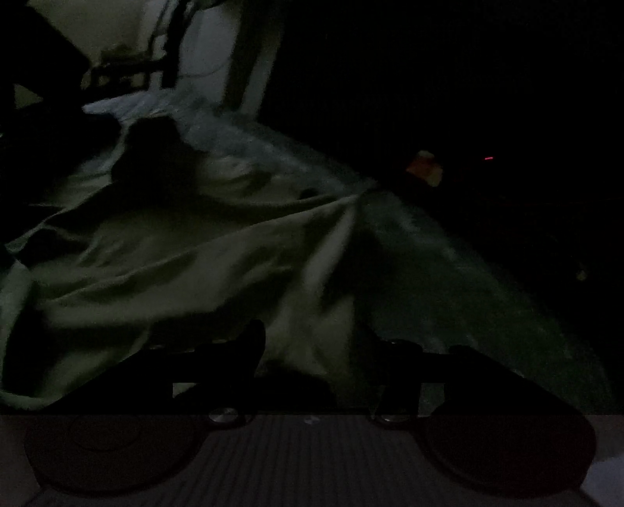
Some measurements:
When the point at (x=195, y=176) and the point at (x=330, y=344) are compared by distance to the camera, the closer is the point at (x=330, y=344).
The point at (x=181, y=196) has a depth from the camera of 0.282 m.
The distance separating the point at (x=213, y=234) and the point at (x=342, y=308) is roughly 0.134 m.
